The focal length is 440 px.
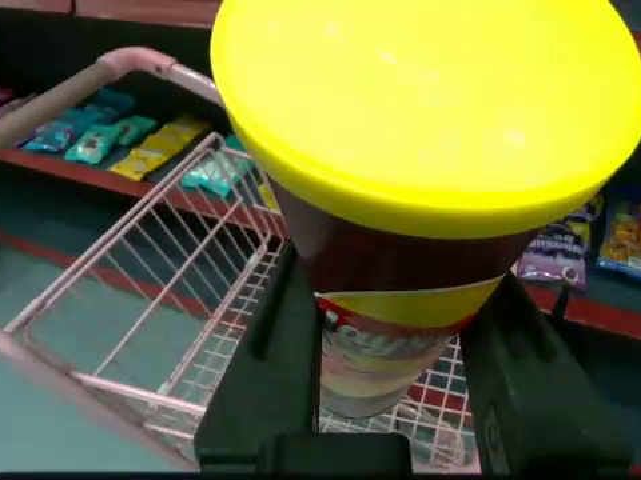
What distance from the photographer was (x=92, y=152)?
3.674ft

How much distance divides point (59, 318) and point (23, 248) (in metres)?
0.441

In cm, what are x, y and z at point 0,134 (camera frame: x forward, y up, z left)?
(47.7, 11.1, 33.2)

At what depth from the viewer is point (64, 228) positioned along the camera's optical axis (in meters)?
1.687

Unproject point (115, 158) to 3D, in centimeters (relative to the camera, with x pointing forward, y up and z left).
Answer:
(112.3, 20.5, 50.8)

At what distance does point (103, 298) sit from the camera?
148.6 centimetres

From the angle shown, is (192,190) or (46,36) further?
(46,36)

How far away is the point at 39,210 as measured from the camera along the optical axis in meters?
1.779

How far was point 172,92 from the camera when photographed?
1173 mm

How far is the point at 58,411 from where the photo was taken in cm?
120.9

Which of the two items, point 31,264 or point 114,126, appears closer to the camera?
point 114,126

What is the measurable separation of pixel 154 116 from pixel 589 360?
1.305 metres

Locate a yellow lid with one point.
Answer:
(428, 94)

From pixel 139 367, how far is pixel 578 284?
1163 mm

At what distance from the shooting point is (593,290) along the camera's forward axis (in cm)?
67.7

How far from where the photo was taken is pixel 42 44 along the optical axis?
1280mm

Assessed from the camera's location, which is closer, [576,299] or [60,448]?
[576,299]

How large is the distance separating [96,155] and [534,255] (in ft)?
3.384
